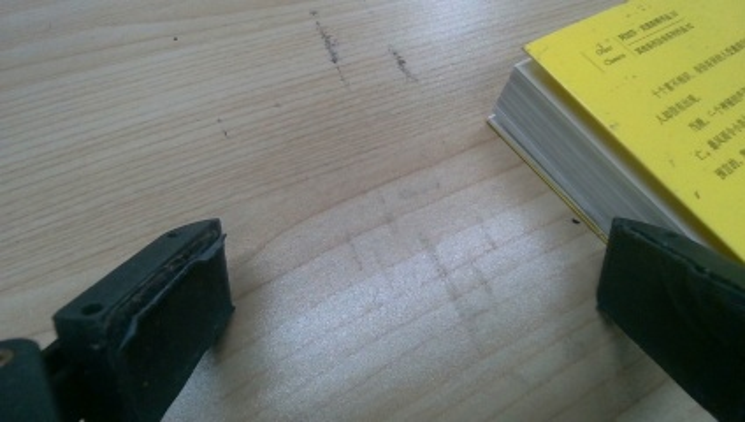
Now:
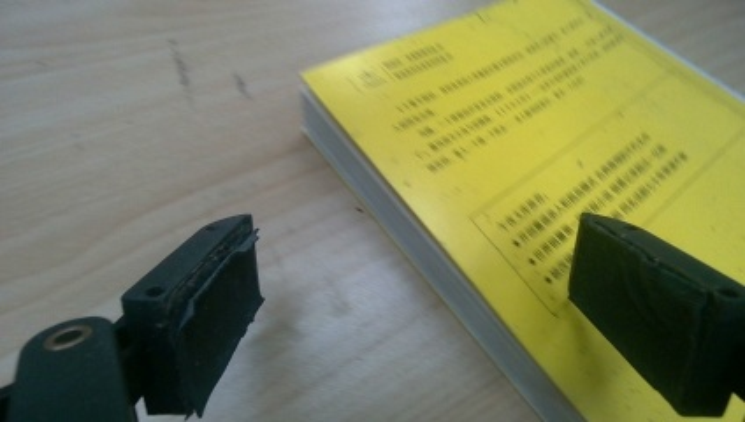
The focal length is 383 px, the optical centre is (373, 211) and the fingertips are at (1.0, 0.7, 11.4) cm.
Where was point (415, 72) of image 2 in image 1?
[657, 47]
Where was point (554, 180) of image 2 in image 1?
out of view
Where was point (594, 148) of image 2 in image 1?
out of view
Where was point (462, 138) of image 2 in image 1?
[741, 132]
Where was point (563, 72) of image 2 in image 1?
out of view
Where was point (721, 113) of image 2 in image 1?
out of view
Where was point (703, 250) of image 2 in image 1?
out of view
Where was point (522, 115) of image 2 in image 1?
out of view
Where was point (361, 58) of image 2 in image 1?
[588, 27]
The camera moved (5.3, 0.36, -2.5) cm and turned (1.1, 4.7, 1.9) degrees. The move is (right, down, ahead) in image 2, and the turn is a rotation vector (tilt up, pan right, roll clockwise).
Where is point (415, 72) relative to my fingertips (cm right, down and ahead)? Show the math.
Match in image 1: (657, 47)
Lens distortion: small
With the camera's turn undone = (657, 47) rotated by (-1.1, -4.7, -1.9) degrees = (604, 56)
Disparity in x = 604 - 415 = 189 px
Pixels from centre = 604 - 373 = 231 px
Depth = (focal length · move right - pixels from centre · move ahead) / disparity = (383 · 5.3 - 231 · (-2.5)) / 189 = (2029.9 - (-577.5)) / 189 = 2607.4 / 189 = 13.8 cm
Right of the camera = (x - centre x) · depth / focal length = (415 - 373) · 13.8 / 383 = 1.5 cm
Down from the camera = (y - centre y) · depth / focal length = (72 - 211) · 13.8 / 383 = -5.0 cm
From the fingertips = (right, down, depth) - fingertips = (1.5, -5.0, 13.8) - (1.0, 0.7, 11.4) = (0.5, -5.7, 2.4) cm
Between the fingers? no
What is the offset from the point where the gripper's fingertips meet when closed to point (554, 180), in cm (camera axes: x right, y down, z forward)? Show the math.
Match in image 1: out of view, so can't triangulate
Depth ≈ 12.4 cm
Right of the camera = (x - centre x) · depth / focal length = (554 - 373) · 12.4 / 383 = 5.9 cm
Down from the camera = (y - centre y) · depth / focal length = (180 - 211) · 12.4 / 383 = -1.0 cm
From the fingertips = (right, down, depth) - fingertips = (5.9, -1.0, 12.4) - (1.0, 0.7, 11.4) = (4.9, -1.7, 1.0) cm
Between the fingers? no
